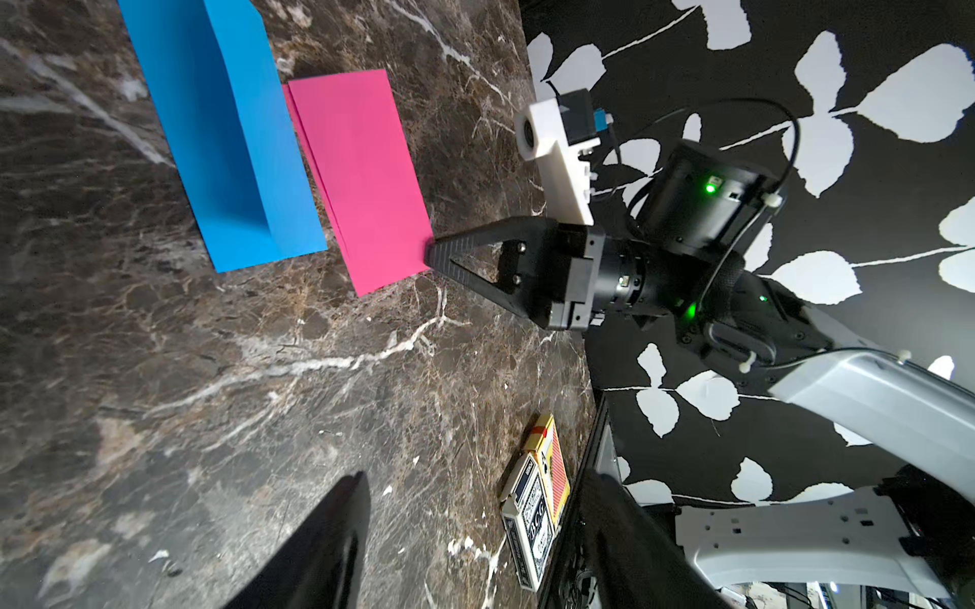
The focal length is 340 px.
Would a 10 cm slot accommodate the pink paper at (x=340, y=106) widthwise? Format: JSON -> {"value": true}
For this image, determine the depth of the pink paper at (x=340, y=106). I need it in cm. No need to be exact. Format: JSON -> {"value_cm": 20}
